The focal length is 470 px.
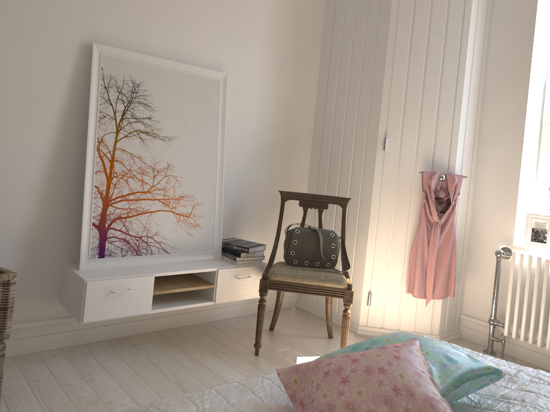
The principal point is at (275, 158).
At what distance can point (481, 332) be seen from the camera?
10.3 ft

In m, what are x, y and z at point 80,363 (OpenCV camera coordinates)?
(-0.96, 1.01, 2.33)

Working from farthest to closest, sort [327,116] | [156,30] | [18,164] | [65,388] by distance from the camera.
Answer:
[327,116] > [156,30] > [18,164] > [65,388]

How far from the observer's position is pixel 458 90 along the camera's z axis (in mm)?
3088

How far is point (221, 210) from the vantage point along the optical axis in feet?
9.64

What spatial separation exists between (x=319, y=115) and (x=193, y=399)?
8.64 ft

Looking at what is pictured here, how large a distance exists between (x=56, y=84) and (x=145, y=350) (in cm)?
147

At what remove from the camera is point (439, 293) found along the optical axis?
3.05 m

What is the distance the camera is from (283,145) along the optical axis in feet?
11.2

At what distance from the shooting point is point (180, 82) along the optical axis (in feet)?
9.18

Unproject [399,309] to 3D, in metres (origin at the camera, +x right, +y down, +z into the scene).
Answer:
(0.82, 1.00, 3.11)

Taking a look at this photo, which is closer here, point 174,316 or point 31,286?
point 31,286

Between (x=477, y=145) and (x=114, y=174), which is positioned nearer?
(x=114, y=174)

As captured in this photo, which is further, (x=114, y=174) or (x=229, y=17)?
(x=229, y=17)

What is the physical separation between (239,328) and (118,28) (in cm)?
195

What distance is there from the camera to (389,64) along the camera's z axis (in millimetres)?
3123

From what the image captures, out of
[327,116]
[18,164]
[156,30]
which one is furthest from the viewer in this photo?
[327,116]

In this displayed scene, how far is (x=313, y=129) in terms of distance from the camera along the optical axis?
3.59 meters

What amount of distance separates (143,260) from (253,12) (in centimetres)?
173

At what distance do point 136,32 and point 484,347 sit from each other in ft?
9.61

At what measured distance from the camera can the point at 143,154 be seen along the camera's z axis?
2.63 meters

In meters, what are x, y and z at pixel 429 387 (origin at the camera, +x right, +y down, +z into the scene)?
(0.33, 0.50, 1.03)

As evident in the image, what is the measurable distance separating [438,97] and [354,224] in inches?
39.7
